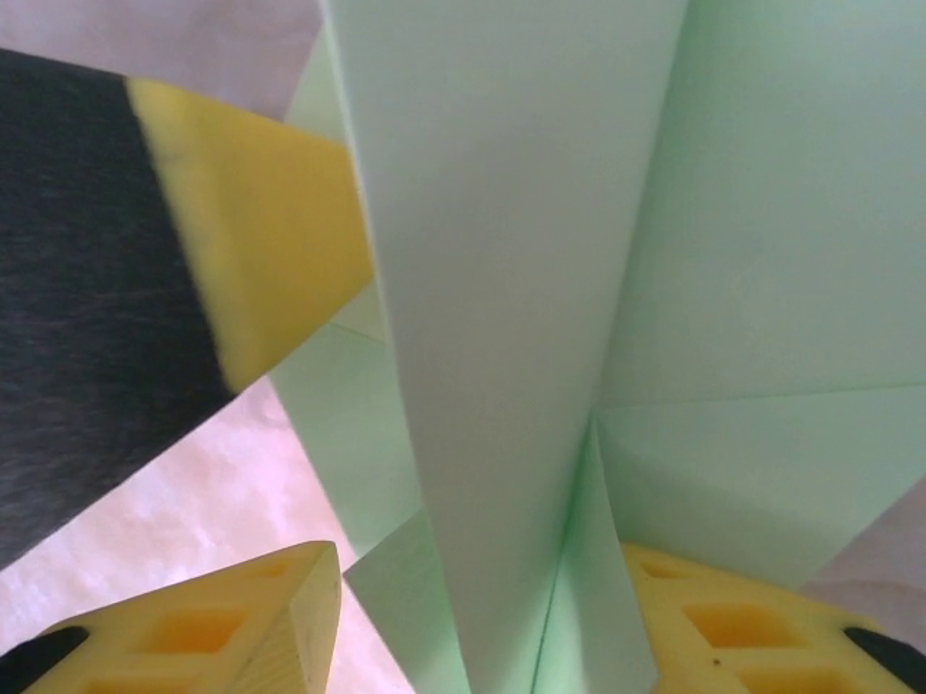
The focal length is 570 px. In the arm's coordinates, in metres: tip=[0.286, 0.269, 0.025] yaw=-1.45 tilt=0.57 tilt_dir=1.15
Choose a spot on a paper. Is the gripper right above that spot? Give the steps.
Paper: at (596, 651)
Spot straight below the gripper: (509, 526)
Offset right in the picture ≈ 0.022 m
Offset up in the picture ≈ -0.007 m
Picture right, in the arm's axes = (cos(yaw), sin(yaw)) = (cos(-1.45), sin(-1.45)) = (0.121, -0.993)
Picture up, in the arm's axes = (-sin(yaw), cos(yaw)) = (0.993, 0.121)
Move = offset right * picture right + offset up * picture up = 0.022 * (0.121, -0.993) + (-0.007) * (0.993, 0.121) = (-0.004, -0.023) m
Goal = tip + move = (0.286, 0.269) + (-0.004, -0.023) = (0.282, 0.246) m
Length of the move = sqrt((-0.004)^2 + (-0.023)^2) = 0.023 m
Lined up (within 0.02 m)? 0.023 >= 0.02, so no
